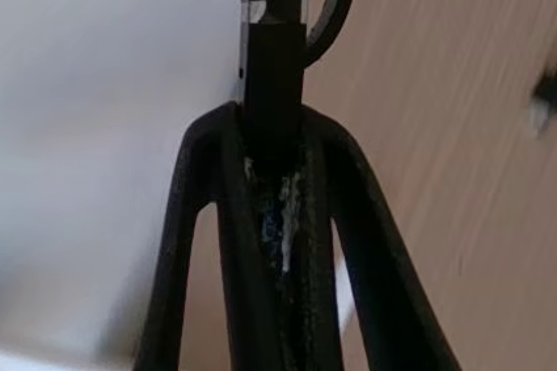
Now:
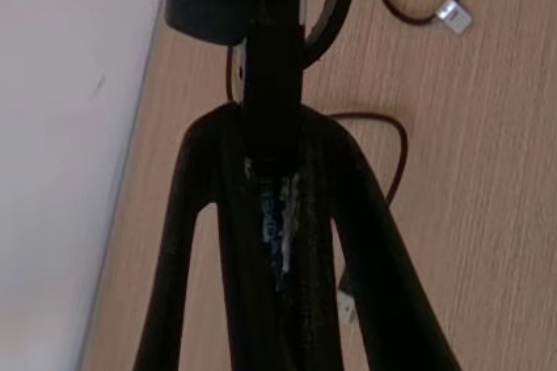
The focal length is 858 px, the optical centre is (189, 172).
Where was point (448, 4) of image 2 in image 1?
out of view
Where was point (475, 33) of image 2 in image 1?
out of view
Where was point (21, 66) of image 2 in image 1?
out of view
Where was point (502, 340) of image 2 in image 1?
out of view
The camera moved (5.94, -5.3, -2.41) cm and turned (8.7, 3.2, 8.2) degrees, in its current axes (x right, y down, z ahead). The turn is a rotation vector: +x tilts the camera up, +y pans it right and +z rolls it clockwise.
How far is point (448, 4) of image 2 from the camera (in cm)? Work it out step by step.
Same point in image 1: out of view, so can't triangulate
Depth by eye ~ 43.5 cm
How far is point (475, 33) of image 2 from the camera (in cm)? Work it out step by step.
Same point in image 1: out of view, so can't triangulate
Depth by eye ~ 42.3 cm
